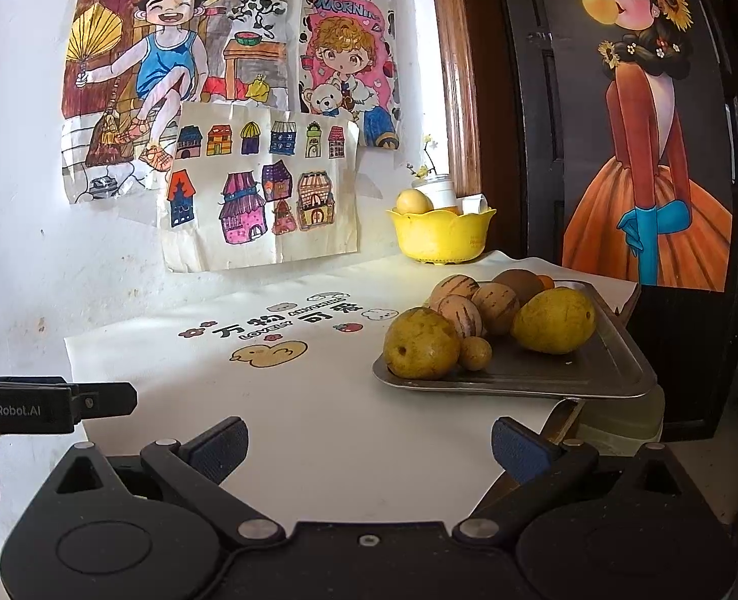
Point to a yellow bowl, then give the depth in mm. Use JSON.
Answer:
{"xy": [438, 233], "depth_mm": 652}

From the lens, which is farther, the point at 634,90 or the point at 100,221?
the point at 634,90

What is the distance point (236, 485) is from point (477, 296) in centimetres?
25.7

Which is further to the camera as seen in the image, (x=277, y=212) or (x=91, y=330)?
(x=277, y=212)

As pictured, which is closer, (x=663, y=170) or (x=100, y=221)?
(x=100, y=221)

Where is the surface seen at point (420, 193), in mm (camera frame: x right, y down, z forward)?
(89, -189, 648)

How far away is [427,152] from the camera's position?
79.9cm

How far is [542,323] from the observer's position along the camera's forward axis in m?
0.270

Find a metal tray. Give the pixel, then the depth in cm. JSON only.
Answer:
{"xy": [592, 380], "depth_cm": 23.0}

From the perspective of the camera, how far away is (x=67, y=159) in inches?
13.89

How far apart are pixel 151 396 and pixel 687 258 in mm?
1234

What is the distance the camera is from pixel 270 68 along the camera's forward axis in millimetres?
537

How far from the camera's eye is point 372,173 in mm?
738

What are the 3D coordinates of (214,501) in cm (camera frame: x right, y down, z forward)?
(-2.9, 3.7, 5.9)

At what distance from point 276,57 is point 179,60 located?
0.176 m

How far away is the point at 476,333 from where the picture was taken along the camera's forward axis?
31.0 centimetres

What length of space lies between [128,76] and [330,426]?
0.528 m

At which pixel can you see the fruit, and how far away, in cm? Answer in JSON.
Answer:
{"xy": [487, 320], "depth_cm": 32.6}

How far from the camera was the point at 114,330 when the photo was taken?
0.408m

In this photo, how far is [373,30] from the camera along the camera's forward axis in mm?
663
